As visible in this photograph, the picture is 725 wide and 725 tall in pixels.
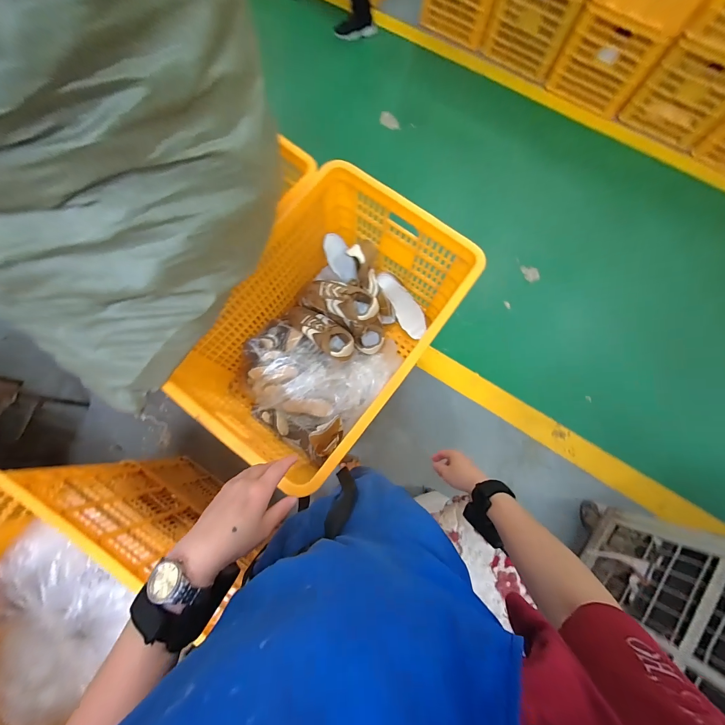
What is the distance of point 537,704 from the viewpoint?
0.153 metres

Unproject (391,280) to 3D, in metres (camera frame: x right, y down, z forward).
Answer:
(0.084, -0.235, 0.895)

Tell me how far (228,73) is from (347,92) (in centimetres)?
177.3

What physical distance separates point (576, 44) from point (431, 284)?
1.799 metres

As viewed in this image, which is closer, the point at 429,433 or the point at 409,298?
the point at 409,298

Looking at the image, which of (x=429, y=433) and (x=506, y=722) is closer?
(x=506, y=722)

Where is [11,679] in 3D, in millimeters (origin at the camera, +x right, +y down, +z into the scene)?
(-677, 611, 600)

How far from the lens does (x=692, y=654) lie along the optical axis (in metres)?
0.666

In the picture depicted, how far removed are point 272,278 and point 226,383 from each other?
0.341 m

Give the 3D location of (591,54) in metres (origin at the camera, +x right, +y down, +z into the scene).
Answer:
(1.140, -1.532, 1.546)

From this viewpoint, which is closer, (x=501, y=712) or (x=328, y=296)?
(x=501, y=712)

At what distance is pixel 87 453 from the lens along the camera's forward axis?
3.865 ft

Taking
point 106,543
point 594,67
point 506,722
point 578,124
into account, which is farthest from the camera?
point 578,124

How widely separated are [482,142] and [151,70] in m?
2.345

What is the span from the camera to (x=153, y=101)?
331mm

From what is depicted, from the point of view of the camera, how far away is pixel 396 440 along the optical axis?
123.6 cm

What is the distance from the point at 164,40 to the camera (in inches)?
12.42

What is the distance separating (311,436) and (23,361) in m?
1.465

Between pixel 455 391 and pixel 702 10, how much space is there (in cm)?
190.5

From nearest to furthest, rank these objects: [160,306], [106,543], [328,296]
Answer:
[160,306], [106,543], [328,296]

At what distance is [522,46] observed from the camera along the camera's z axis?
1.698m

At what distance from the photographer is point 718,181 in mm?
1768

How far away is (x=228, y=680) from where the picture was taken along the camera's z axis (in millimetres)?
173
